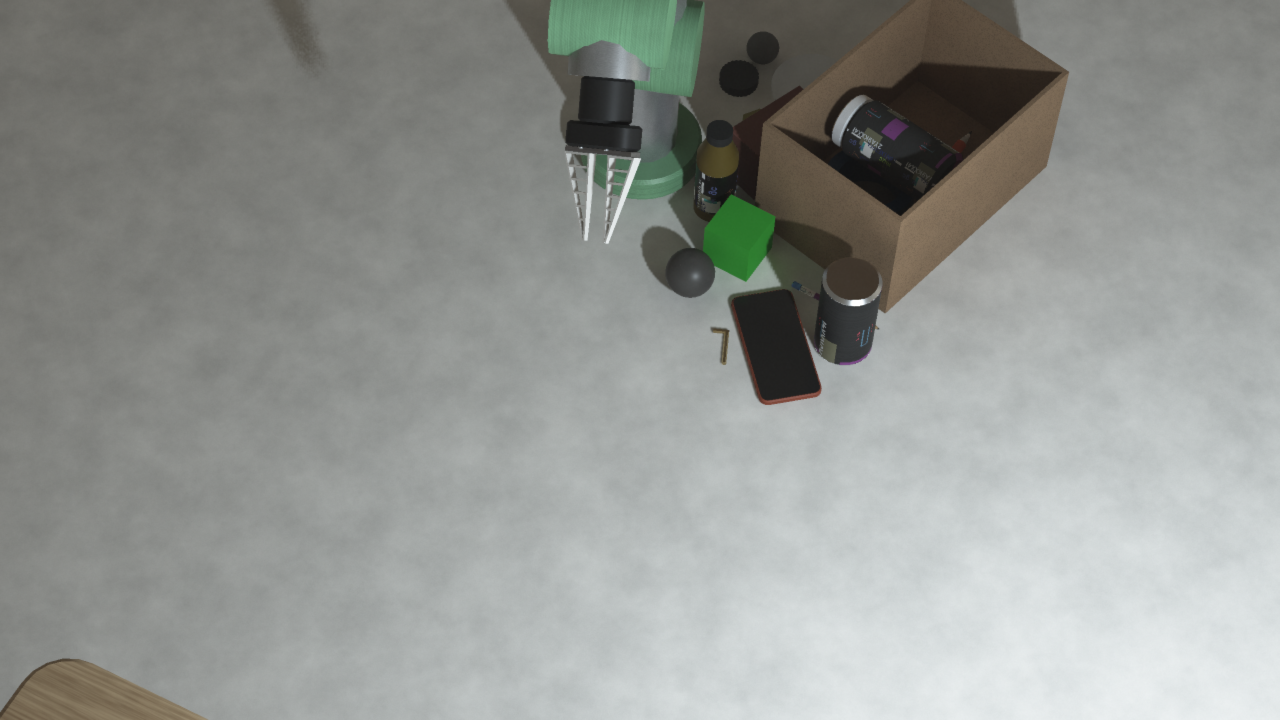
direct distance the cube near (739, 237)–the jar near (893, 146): 0.20 m.
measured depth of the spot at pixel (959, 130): 3.21 m.
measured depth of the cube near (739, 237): 3.04 m.
